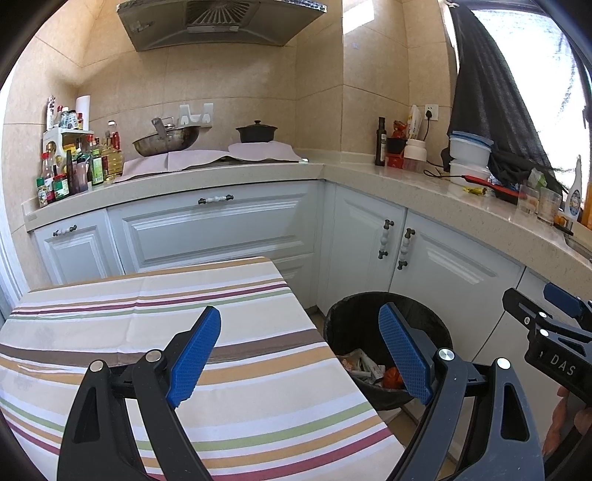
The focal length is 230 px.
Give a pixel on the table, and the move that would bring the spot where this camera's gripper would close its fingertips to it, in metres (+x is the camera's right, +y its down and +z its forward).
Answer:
[155,296], offset (-0.270, 0.055, 0.228)

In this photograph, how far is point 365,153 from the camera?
0.949m

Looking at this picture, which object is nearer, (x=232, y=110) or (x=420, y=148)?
(x=420, y=148)

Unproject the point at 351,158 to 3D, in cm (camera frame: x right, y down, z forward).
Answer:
(22.9, -39.5, 92.7)

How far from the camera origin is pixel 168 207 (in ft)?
2.087

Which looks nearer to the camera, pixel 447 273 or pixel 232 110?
pixel 447 273

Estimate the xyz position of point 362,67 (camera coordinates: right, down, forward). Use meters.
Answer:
(0.284, -0.823, 0.756)

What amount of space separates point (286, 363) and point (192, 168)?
663 mm

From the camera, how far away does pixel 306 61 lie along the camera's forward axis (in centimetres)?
94.6

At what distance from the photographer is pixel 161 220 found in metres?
0.647

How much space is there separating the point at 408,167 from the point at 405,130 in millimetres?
194

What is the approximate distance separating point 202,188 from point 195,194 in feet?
0.090

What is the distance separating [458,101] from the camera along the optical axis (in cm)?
69.3

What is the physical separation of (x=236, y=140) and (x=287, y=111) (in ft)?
1.166

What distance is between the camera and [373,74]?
790 mm

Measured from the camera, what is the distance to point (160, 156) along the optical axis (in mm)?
698

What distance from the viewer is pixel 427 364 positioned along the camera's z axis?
2.58 inches

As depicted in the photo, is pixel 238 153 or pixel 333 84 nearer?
pixel 238 153
